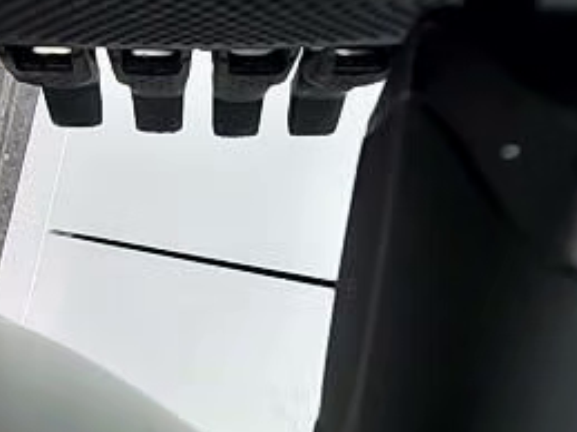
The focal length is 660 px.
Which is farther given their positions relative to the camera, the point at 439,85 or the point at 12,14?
the point at 12,14

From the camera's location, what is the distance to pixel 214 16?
8.1 centimetres

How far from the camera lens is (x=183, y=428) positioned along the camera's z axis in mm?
77

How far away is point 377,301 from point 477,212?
1.4cm

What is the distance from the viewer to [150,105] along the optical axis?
6.41 inches

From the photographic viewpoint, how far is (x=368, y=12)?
0.248 feet

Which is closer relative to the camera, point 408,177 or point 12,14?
point 408,177

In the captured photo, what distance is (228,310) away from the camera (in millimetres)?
359

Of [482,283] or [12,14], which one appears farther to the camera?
[12,14]

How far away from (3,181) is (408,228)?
0.61 meters

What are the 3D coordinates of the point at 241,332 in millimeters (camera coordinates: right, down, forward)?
(-24, 62, 347)

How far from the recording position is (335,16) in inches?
3.06

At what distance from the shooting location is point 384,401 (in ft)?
0.20

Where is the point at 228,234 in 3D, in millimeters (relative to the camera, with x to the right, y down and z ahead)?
(-34, 11, 375)

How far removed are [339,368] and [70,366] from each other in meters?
0.03

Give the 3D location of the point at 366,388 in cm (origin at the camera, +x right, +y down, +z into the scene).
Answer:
(0.7, 1.6, 6.4)

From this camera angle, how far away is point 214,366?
1.154 feet

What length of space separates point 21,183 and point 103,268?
197 mm

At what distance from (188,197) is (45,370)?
0.34 meters

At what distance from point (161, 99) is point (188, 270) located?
9.68 inches

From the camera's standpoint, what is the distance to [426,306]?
0.186 feet
